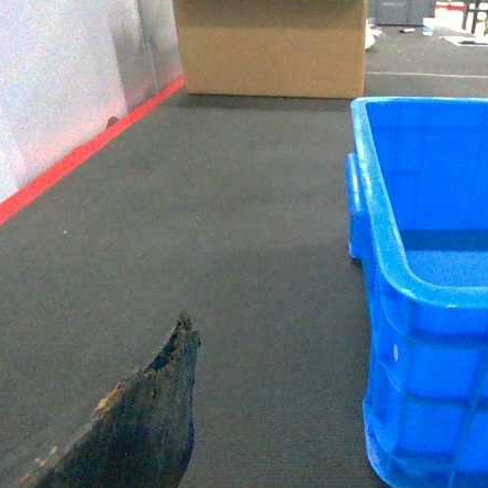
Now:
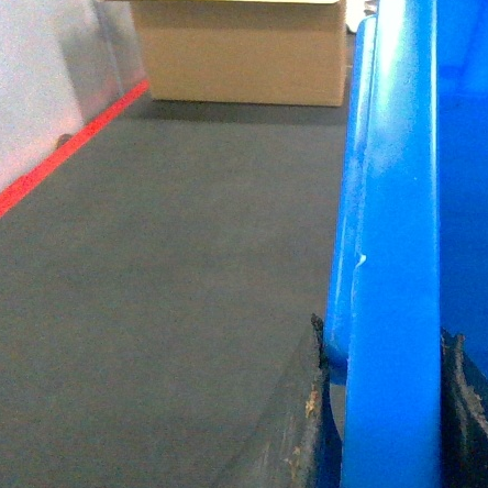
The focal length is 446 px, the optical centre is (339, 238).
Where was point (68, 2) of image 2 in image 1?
[120, 3]
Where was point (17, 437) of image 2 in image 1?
[129, 305]
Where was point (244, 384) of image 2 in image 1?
[318, 272]
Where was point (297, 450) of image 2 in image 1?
on the gripper
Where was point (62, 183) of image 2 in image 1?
[119, 149]
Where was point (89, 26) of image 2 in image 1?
[135, 28]
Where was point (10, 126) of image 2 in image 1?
[73, 101]
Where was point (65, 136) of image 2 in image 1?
[113, 119]
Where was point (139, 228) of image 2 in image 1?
[197, 178]
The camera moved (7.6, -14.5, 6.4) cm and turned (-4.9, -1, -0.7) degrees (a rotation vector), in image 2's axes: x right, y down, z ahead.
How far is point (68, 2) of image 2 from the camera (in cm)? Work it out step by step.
Match in image 1: (120, 3)
Lens distortion: small
With the camera's turn undone = (120, 3) rotated by (4.9, 1, 0.7) degrees = (122, -49)
Disparity in x = 122 − 68 = 54 px
Pixels from centre = 122 − 339 = -217 px
Depth = (focal length × move right − pixels from centre × move ahead) / disparity = (446 × 7.6 − (-217) × 6.4) / 54 = (3389.6 − (-1388.8)) / 54 = 4778.4 / 54 = 88.5 cm
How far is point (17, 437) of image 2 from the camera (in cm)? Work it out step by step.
Match in image 1: (129, 305)
Lens distortion: too large to triangulate
Estimated depth ≈ 37.5 cm
